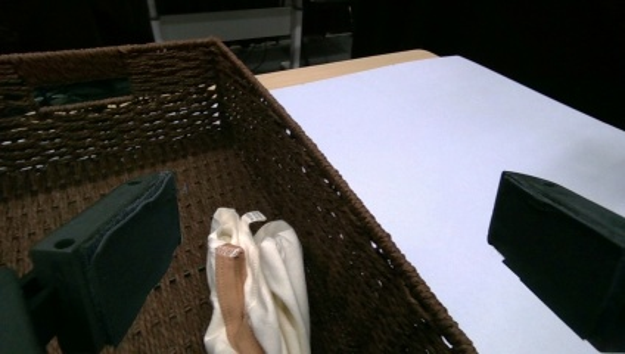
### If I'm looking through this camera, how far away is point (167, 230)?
~8.4 cm.

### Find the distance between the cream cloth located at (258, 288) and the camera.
~20.7 cm.

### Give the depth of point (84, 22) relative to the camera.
~138.4 cm.

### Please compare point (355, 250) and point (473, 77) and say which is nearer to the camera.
Point (355, 250).

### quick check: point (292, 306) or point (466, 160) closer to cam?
Point (292, 306).

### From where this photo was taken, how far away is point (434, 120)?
~47.8 cm.

